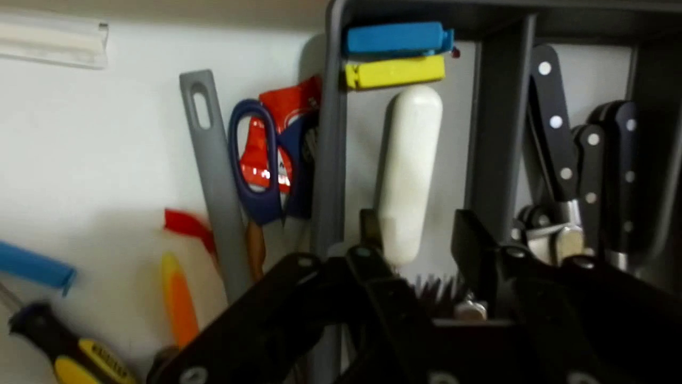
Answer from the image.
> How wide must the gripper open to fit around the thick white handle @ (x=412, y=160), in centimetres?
2.9 centimetres
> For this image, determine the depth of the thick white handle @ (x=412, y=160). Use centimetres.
24.0 centimetres
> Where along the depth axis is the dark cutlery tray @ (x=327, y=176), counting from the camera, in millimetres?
216 millimetres
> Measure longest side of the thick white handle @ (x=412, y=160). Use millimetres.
113 millimetres
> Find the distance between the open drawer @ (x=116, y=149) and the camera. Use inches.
9.8 inches
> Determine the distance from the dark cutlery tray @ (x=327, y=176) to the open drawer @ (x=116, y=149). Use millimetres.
140 millimetres
